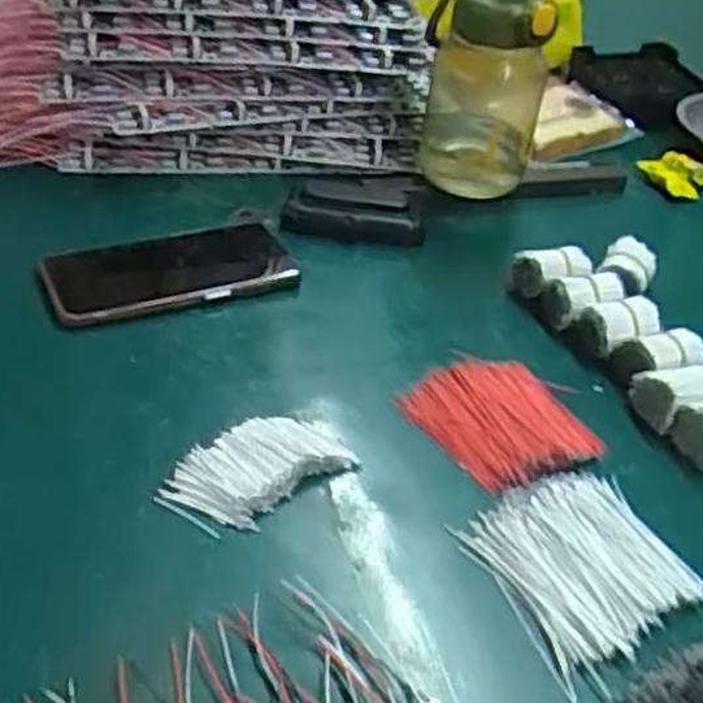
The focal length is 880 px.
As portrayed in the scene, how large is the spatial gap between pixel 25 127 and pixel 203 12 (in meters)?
0.168

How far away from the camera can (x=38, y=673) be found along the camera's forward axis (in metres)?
0.366

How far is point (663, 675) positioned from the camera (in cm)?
39.4

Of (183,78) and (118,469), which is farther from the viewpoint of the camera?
(183,78)

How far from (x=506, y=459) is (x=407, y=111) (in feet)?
1.160

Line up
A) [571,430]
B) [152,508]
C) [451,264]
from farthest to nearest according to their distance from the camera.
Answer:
[451,264]
[571,430]
[152,508]

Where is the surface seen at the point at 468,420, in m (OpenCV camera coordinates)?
(0.067, 0.040, 0.508)

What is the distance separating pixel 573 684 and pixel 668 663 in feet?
0.150

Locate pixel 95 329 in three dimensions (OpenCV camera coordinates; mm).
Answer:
(-159, -14, 547)

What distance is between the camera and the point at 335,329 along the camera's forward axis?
56.8 centimetres

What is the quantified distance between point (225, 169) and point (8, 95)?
0.173 m

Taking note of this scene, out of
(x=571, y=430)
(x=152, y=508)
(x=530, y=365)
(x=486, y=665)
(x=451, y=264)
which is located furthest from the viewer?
(x=451, y=264)

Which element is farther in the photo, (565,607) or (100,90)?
(100,90)

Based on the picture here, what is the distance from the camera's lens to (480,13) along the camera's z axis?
614mm

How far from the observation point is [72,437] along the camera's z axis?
1.547 ft

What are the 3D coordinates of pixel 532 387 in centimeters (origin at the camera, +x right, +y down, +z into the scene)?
(11.1, 2.2, 53.9)

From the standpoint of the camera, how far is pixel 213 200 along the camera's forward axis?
0.681 meters

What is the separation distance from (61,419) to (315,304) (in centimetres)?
18.5

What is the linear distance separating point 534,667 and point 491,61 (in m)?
0.423

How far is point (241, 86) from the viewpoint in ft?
2.265

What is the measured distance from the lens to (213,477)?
45.4 cm

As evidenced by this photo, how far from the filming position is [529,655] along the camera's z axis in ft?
1.325

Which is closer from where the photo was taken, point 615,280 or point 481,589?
point 481,589
